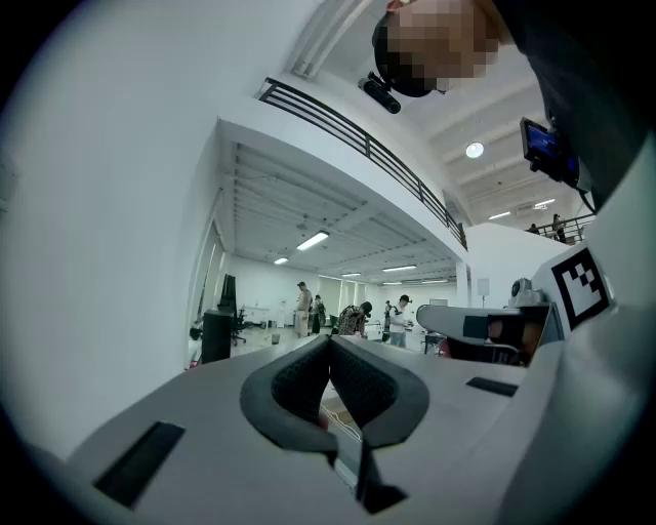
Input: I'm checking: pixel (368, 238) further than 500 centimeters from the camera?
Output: No
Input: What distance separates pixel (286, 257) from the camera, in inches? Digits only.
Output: 195.8
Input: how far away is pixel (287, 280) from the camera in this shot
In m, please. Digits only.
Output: 5.528
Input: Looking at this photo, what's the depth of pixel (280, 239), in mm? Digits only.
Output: 3867
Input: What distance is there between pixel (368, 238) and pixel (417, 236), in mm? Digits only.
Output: 1072
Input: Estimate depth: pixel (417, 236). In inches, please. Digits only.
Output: 117.5
